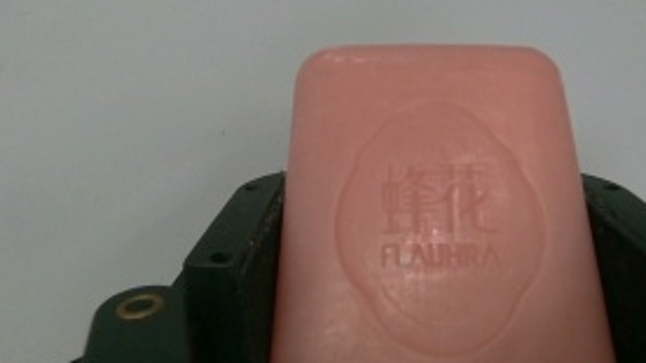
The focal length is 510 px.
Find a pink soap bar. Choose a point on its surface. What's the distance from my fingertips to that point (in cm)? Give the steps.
Where the fingertips would meet: at (415, 214), depth ≈ 11.4 cm
Pink soap bar: at (443, 354), depth ≈ 7.3 cm
Forward = object depth - fingertip depth = 7.3 - 11.4 = -4.1 cm
Right of the fingertips ≈ 0.1 cm
Down from the fingertips ≈ 1.8 cm
Distance = √(forward² + right² + down²) = √((-4.1)² + 0.1² + 1.8²) = 4.5 cm
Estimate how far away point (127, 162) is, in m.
0.148
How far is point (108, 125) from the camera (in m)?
0.154
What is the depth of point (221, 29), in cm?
17.2
